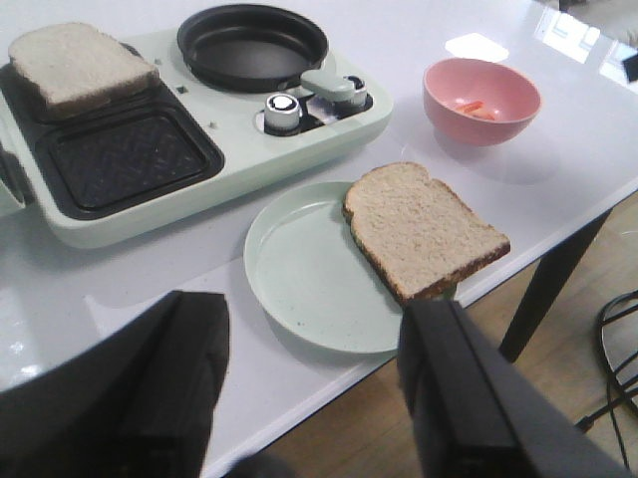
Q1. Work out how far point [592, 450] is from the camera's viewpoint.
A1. 69 mm

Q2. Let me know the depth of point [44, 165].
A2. 406 mm

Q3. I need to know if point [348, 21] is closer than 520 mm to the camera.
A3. no

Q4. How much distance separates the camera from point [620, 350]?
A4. 1358 mm

